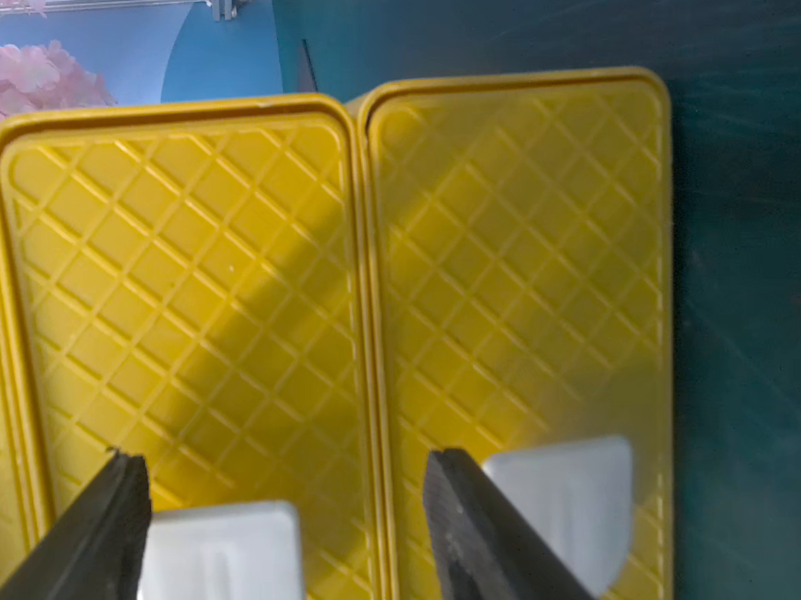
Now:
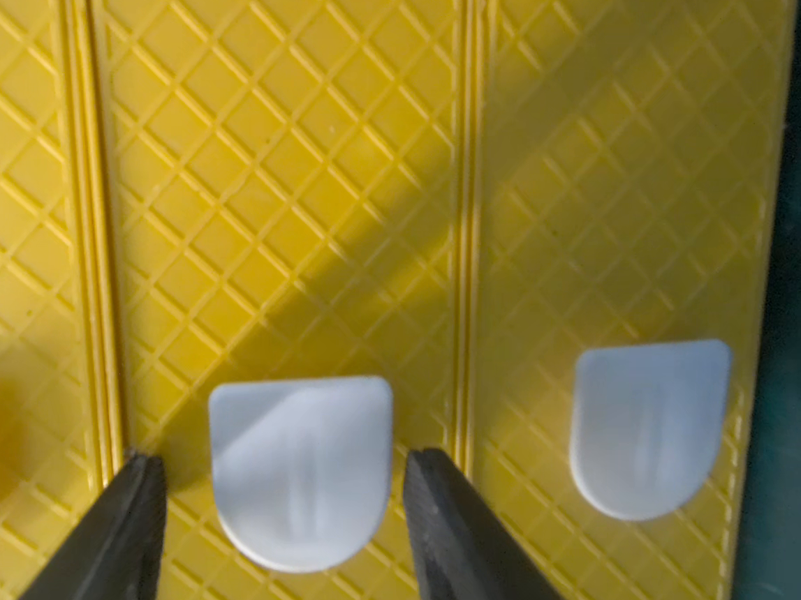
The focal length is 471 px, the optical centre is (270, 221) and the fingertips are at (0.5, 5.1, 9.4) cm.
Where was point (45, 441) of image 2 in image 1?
out of view
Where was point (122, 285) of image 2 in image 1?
[46, 426]
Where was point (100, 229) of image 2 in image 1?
[20, 379]
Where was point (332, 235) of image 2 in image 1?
[240, 363]
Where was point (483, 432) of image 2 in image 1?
[405, 532]
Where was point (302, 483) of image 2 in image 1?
out of view
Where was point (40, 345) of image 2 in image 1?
out of view
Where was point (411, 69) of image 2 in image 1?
[302, 207]
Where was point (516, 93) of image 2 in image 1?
[405, 218]
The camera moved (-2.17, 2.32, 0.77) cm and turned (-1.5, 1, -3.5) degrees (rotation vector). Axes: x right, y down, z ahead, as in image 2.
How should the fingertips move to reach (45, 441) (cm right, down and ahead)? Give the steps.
Match in image 1: out of view, so can't triangulate
Depth: about 9.0 cm
Right of the camera: about -4.3 cm
Down from the camera: about 3.9 cm
Offset = (right, down, depth) - fingertips = (-4.3, 3.9, 9.0) - (0.5, 5.1, 9.4) = (-4.8, -1.2, -0.4) cm
Between the fingers? maybe
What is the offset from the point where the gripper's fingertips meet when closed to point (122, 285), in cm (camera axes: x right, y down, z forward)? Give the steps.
Match in image 1: (46, 426)
Lens distortion: small
Corrected for the turn = (46, 426) rotated by (1.5, -1, 3.5) degrees = (27, 399)
Disparity in y = 399 - 285 = 114 px
Pixels from centre = 399 - 221 = 178 px
Depth = (focal length * move down - pixels from centre * move ahead) / disparity = (471 * 2.32 - 178 * 0.77) / 114 = (1092.72 - 137.06) / 114 = 955.66 / 114 = 8.4 cm
Right of the camera = (x - centre x) * depth / focal length = (122 - 270) * 8.4 / 471 = -2.6 cm
Down from the camera = (y - centre y) * depth / focal length = (285 - 221) * 8.4 / 471 = 1.1 cm
Offset = (right, down, depth) - fingertips = (-2.6, 1.1, 8.4) - (0.5, 5.1, 9.4) = (-3.1, -4.0, -1.0) cm
Between the fingers? no
